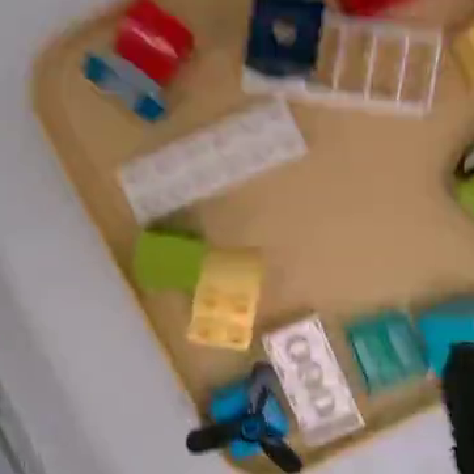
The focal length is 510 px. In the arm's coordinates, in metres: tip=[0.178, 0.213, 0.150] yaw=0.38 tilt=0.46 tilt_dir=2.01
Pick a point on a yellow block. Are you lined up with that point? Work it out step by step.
Yellow block: at (227, 293)
Going straight down, the gripper lands at: (229, 250)
Error right in the image ≈ -0.001 m
Error up in the image ≈ -0.021 m
Image right, in the arm's axes = (cos(yaw), sin(yaw)) = (cos(0.38), sin(0.38)) = (0.929, 0.371)
Image up, in the arm's axes = (-sin(yaw), cos(yaw)) = (-0.371, 0.929)
Move = error right × image right + error up × image up = -0.001 × (0.929, 0.371) + (-0.021) × (-0.371, 0.929) = (0.007, -0.020) m
New position = tip + move = (0.178, 0.213) + (0.007, -0.020) = (0.185, 0.193) m
Length of the move = √(0.007² + (-0.020)²) = 0.021 m
Lined up (within 0.02 m)? 0.021 ≥ 0.02, so no
